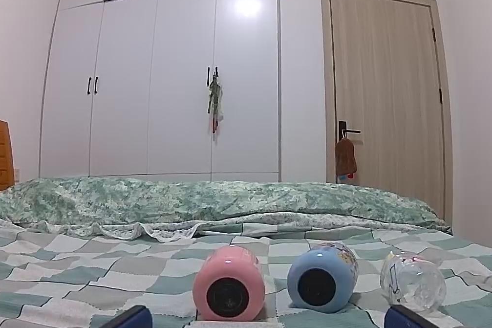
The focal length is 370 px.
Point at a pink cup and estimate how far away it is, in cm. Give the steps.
Pixel: (228, 290)
Edges: (194, 283), (263, 283)
Size in pixels = 263 − 194 = 69 px
Actual size ≈ 7.6 cm
Distance = focal length × actual size / size in pixels = 370 × 7.6 / 69 = 40.8 cm
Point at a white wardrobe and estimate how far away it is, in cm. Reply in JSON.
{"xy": [150, 18], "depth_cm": 217.7}
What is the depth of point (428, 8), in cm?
223.5
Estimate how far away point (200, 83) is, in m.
2.231
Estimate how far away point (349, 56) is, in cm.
225.1
